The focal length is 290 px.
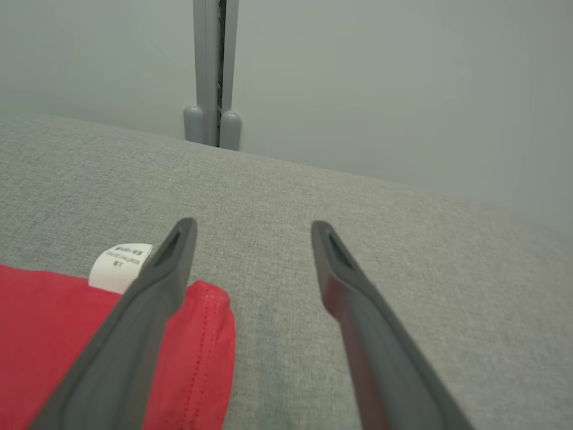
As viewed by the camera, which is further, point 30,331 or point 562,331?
point 562,331

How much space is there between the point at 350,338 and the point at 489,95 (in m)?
0.519

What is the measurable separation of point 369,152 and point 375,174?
0.178ft

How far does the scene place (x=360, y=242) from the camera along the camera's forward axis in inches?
8.51

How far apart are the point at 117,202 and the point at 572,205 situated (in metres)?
0.760

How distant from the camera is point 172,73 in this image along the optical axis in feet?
1.542

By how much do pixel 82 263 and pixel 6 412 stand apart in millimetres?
75

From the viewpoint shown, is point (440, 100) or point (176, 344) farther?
point (440, 100)

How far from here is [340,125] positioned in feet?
1.706

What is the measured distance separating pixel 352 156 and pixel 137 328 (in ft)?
1.784

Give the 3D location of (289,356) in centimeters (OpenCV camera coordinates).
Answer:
(0.2, 7.3, 15.0)

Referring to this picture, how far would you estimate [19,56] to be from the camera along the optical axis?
46.3 cm

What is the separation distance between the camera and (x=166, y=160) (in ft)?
0.779

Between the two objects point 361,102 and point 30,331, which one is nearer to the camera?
point 30,331

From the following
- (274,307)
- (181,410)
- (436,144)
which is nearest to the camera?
(181,410)

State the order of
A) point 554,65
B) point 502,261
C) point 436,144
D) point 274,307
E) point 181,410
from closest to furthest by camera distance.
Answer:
point 181,410
point 274,307
point 502,261
point 554,65
point 436,144

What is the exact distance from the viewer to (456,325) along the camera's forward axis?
186mm

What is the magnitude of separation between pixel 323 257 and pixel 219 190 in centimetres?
14.9

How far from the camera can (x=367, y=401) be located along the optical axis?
0.211 feet

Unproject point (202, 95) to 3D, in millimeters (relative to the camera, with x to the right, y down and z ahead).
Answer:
(-149, -213, 502)

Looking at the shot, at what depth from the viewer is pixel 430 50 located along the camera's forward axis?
0.418 metres

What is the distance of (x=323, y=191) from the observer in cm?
25.3

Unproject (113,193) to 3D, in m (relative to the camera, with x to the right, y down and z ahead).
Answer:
(-0.124, -0.016, 0.197)
